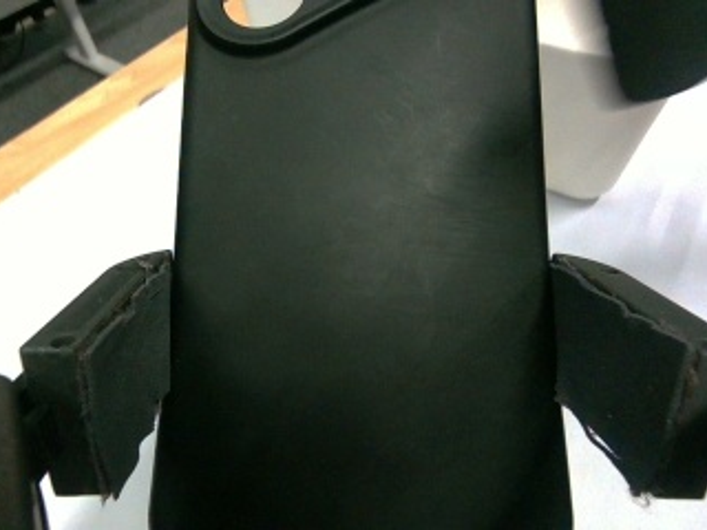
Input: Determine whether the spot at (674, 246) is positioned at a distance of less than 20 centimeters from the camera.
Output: no
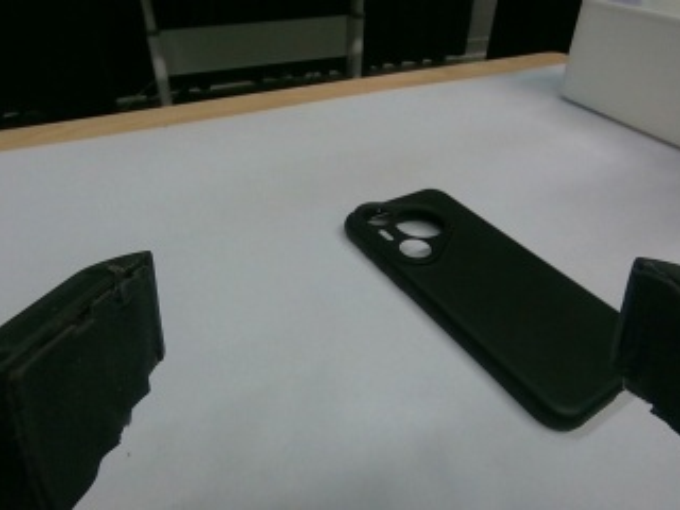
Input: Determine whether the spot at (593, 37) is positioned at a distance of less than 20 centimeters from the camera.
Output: no
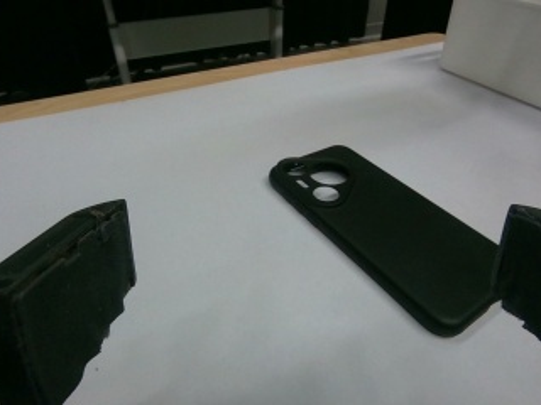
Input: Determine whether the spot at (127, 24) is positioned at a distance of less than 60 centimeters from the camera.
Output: no
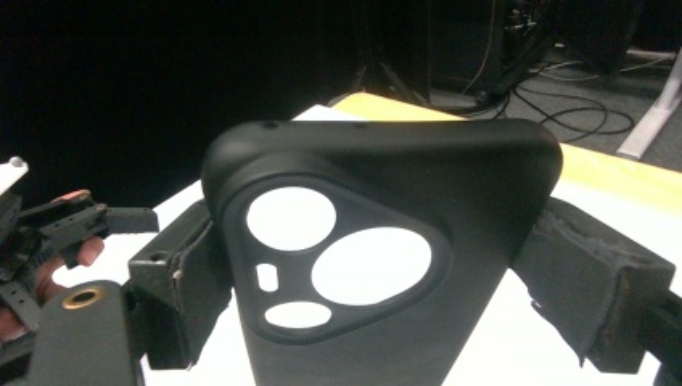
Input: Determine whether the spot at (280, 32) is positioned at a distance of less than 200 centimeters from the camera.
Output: yes
